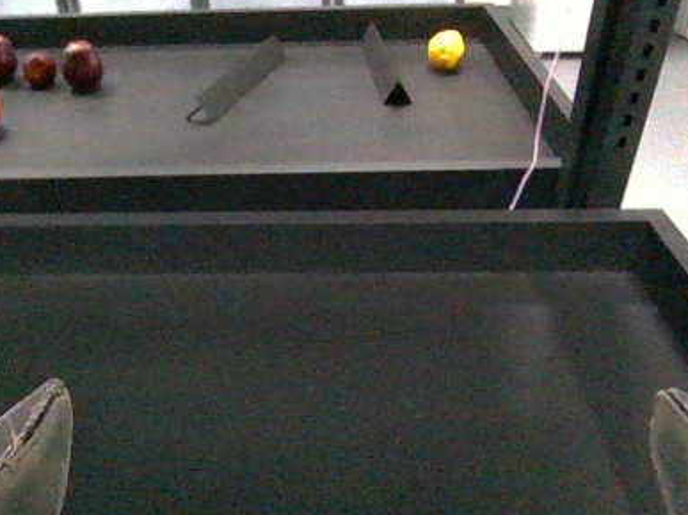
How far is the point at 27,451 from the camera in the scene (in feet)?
0.269

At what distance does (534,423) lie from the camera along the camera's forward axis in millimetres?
643

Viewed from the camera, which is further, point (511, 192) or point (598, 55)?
point (511, 192)

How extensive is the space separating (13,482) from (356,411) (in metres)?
0.584

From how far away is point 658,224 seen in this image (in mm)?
799

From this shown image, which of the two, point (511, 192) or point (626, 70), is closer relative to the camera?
point (626, 70)

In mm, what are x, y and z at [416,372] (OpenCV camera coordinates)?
(70, 112, 696)

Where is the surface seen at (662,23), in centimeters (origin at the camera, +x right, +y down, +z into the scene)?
(30.8, -22.7, 70.1)

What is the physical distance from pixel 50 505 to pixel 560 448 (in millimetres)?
591

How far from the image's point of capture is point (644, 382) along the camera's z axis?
691mm

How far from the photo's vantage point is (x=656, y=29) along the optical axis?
70.4cm

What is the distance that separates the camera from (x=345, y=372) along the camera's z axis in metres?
0.692

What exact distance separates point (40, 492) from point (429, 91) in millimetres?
1227

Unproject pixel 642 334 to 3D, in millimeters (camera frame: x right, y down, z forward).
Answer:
(308, 80, 750)

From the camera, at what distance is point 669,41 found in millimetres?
713

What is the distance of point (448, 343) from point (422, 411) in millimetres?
101

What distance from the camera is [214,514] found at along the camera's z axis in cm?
55.3

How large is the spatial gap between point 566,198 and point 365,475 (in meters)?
0.449

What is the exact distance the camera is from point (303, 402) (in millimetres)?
657

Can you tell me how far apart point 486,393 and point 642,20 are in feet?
1.282
